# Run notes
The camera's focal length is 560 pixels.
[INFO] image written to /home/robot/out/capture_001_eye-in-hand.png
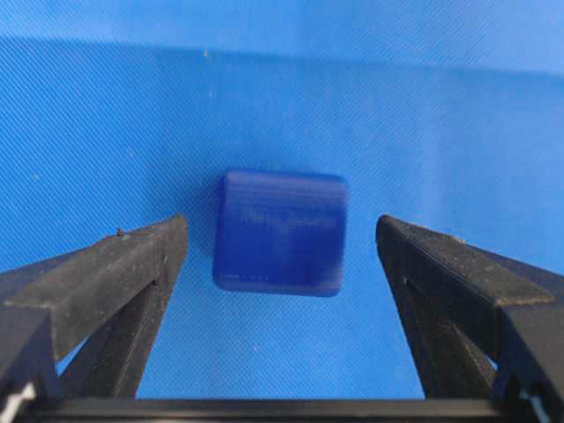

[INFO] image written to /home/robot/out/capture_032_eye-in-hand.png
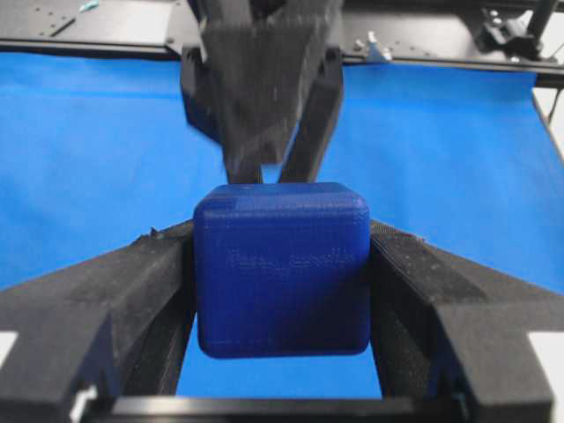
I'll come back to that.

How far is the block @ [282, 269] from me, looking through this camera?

14.0 cm

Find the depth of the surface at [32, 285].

10.2 cm

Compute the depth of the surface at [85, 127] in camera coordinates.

55.5 cm

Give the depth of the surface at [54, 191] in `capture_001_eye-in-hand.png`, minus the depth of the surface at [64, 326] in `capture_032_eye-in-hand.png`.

11.7 cm

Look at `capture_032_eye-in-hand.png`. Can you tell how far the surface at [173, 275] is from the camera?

13.3 cm

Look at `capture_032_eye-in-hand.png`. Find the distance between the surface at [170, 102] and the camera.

58.4 cm

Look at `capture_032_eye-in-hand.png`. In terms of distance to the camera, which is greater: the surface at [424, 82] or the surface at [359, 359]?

The surface at [424, 82]

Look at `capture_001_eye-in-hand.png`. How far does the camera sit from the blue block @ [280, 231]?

17.5 cm

